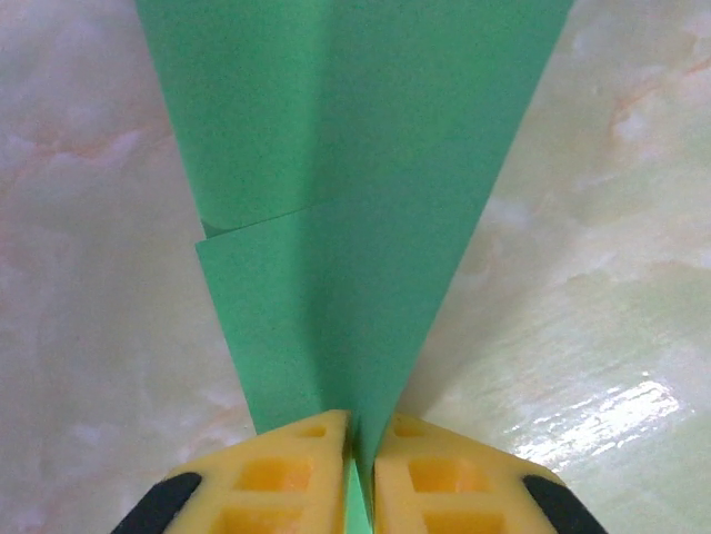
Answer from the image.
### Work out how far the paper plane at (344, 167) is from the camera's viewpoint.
0.095 m.

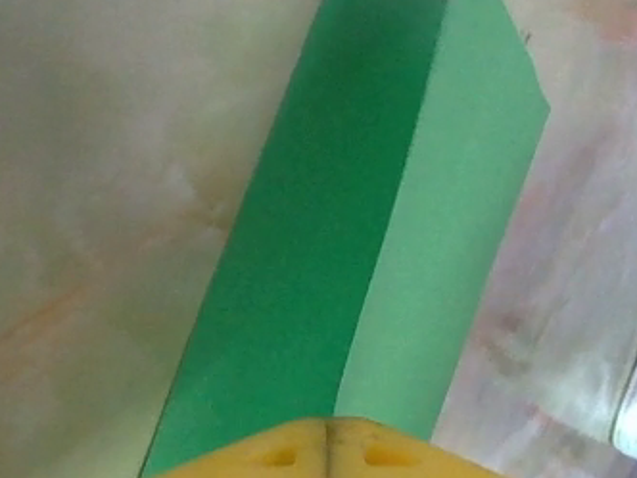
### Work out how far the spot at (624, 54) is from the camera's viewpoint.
0.225 m.

